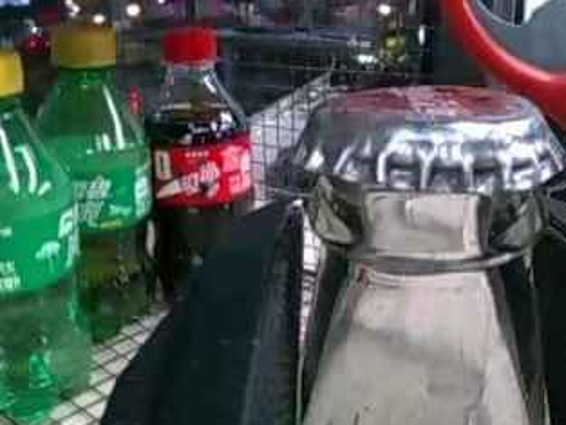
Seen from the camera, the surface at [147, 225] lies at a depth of 41.4 centimeters.
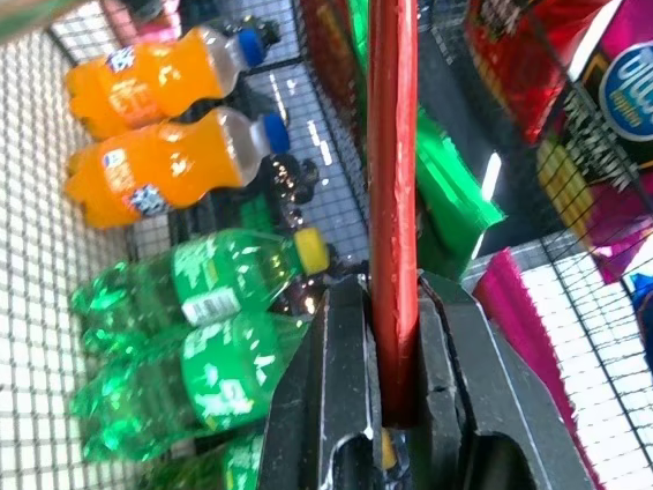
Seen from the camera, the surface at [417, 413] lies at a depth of 7.1 centimeters.
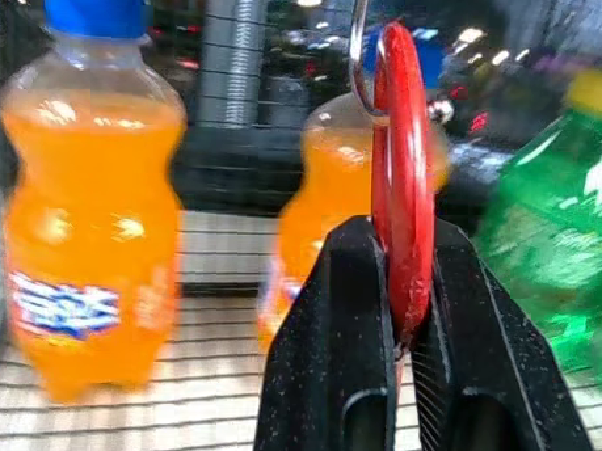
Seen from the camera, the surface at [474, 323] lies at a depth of 6.6 centimeters.
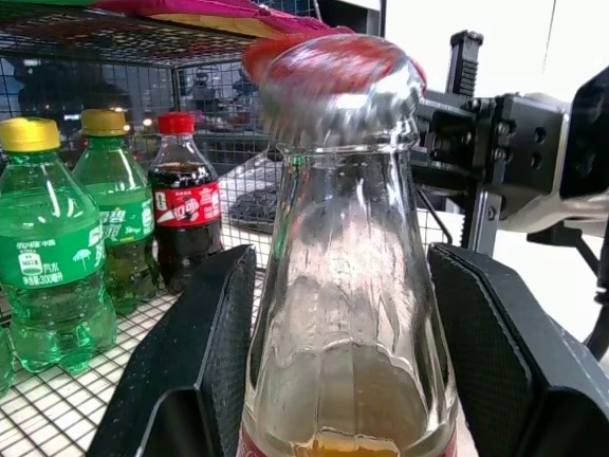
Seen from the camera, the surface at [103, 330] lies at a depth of 30.2 centimeters.
